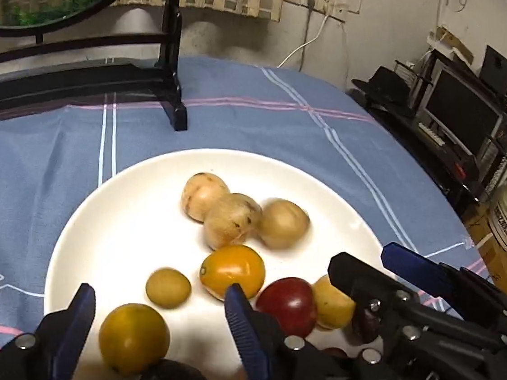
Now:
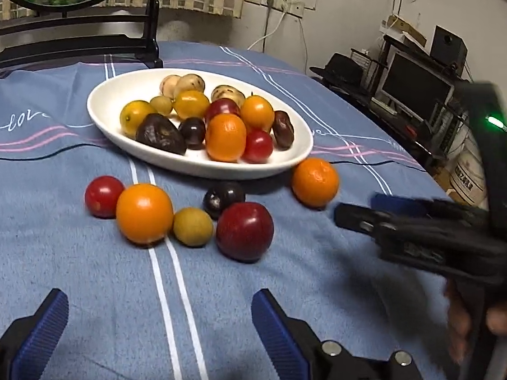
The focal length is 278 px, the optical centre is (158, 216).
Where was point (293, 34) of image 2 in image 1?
[335, 41]
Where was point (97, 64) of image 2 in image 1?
[94, 108]
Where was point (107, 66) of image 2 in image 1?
[107, 114]
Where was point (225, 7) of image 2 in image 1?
[261, 8]
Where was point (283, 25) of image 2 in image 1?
[324, 30]
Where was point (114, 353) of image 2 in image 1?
out of view
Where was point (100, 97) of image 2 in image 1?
[72, 252]
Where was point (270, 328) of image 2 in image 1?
on the gripper
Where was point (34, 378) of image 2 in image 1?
on the gripper
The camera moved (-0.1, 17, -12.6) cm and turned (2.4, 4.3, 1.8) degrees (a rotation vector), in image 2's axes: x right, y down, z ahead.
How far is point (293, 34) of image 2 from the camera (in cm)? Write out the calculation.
In image 1: (335, 41)
Lens distortion: too large to triangulate
Depth ~ 104.8 cm
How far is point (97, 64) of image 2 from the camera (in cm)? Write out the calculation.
In image 1: (94, 108)
Lens distortion: too large to triangulate
Depth ~ 48.5 cm
